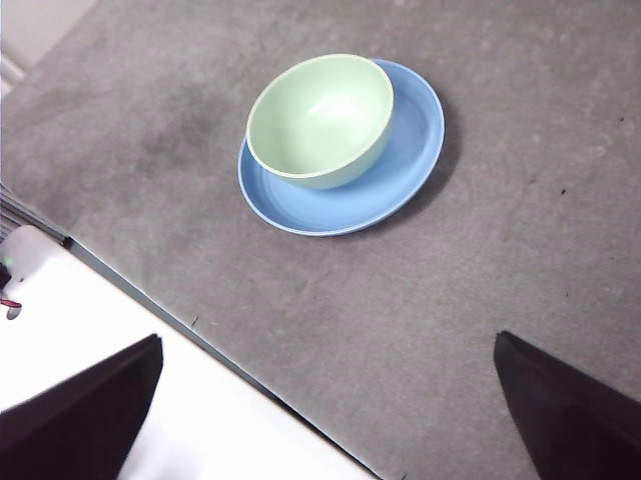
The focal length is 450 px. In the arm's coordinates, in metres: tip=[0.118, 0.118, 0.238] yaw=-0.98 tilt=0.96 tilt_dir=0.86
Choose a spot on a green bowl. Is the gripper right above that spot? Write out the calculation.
Green bowl: at (318, 120)
Where the gripper would land: (444, 444)
Gap right in the image ≈ -0.080 m
Gap up in the image ≈ 0.293 m
Image right, in the arm's axes = (cos(yaw), sin(yaw)) = (cos(-0.98), sin(-0.98)) = (0.557, -0.830)
Image up, in the arm's axes = (-sin(yaw), cos(yaw)) = (0.830, 0.557)
Move = gap right × image right + gap up × image up = -0.080 × (0.557, -0.830) + 0.293 × (0.830, 0.557) = (0.199, 0.230) m
Goal = tip + move = (0.118, 0.118) + (0.199, 0.230) = (0.317, 0.348) m
Distance to move = √(0.199² + 0.230²) = 0.304 m
Lined up (within 0.02 m)? 0.304 ≥ 0.02, so no
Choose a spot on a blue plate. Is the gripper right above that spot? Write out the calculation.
Blue plate: at (346, 209)
Where the gripper would land: (444, 444)
Gap right in the image ≈ -0.059 m
Gap up in the image ≈ 0.192 m
Image right, in the arm's axes = (cos(yaw), sin(yaw)) = (cos(-0.98), sin(-0.98)) = (0.557, -0.830)
Image up, in the arm's axes = (-sin(yaw), cos(yaw)) = (0.830, 0.557)
Move = gap right × image right + gap up × image up = -0.059 × (0.557, -0.830) + 0.192 × (0.830, 0.557) = (0.126, 0.156) m
Goal = tip + move = (0.118, 0.118) + (0.126, 0.156) = (0.244, 0.274) m
Distance to move = √(0.126² + 0.156²) = 0.201 m
Lined up (within 0.02 m)? 0.201 ≥ 0.02, so no
